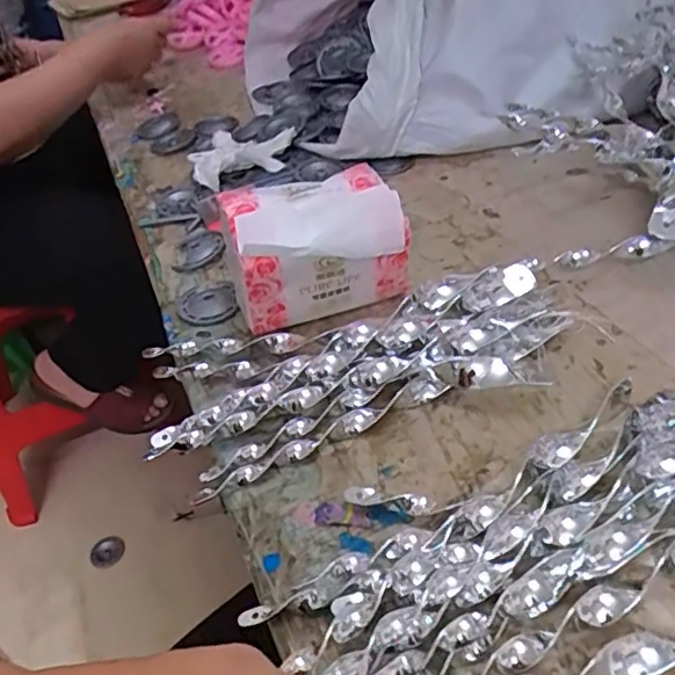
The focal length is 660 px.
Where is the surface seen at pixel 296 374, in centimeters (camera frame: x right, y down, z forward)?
(-2.9, 2.6, 46.2)

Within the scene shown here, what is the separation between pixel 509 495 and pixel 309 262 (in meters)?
0.22

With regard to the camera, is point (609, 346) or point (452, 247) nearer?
point (609, 346)

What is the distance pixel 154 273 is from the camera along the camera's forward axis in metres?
0.64

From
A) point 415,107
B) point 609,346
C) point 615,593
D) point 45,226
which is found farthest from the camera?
point 45,226

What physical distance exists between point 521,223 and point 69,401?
0.85 meters

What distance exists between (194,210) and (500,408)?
0.42m

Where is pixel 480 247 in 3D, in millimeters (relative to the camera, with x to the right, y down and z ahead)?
(132, -83, 607)

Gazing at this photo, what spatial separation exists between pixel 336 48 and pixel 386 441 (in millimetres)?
756

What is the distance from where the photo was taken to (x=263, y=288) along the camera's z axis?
49.7 cm

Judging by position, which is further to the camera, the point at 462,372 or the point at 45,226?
the point at 45,226

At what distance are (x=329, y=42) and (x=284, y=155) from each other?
32.7 centimetres

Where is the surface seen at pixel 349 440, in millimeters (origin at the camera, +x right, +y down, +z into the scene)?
(8, 69, 442)

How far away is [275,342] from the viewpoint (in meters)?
0.50

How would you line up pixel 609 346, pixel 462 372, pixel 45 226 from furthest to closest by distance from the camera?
pixel 45 226
pixel 609 346
pixel 462 372

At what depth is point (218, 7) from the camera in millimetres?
1314

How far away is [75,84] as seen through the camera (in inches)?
37.12

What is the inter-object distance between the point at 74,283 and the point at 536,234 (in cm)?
80.5

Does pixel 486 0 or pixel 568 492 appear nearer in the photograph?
pixel 568 492

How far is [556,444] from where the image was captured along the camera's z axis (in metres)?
0.40

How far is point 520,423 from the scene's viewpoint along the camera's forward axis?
442 mm

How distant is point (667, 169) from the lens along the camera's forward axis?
0.50 metres

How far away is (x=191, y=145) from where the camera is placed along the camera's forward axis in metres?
0.85
